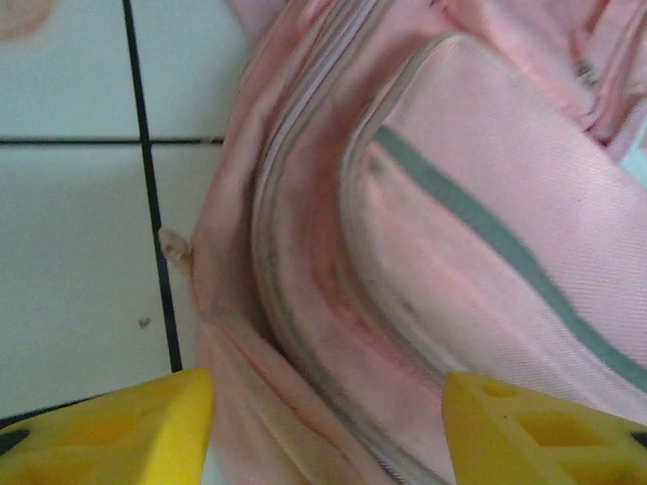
### Do you think pixel [220, 122] or pixel [464, 396] is closer to the camera? Reply in plain English.
Looks like pixel [464, 396].

### Compare pixel [229, 359] with pixel [174, 381]: which one is closer to the camera? Reply in plain English.
Pretty sure it's pixel [174, 381].

### Find the depth of pixel [61, 291]. Measure in cm. Reply in plain English.
Depth: 14.1 cm.

### how far pixel [448, 42] from pixel [209, 124]
Measure in cm. Reply in plain English.
I get 11.0 cm.

### Compute the norm of the vector from pixel [174, 381] to pixel [61, 291]. Measure in cm. Reply in plain English.
That's roughly 8.5 cm.

